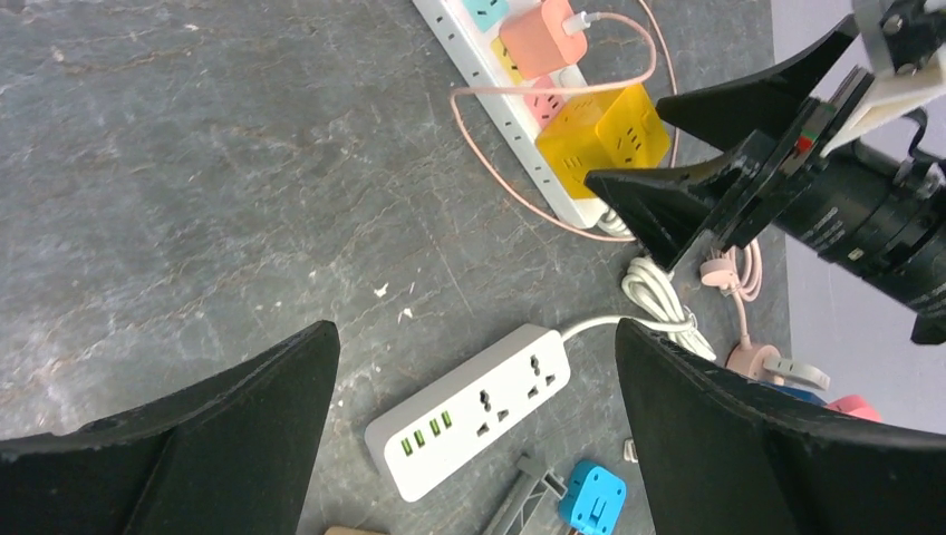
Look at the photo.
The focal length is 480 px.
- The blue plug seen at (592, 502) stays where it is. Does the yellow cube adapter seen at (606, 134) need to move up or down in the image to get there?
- down
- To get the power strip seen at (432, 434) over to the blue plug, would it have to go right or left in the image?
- right
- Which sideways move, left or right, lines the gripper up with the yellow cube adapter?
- right
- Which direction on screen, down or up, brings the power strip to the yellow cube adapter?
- up
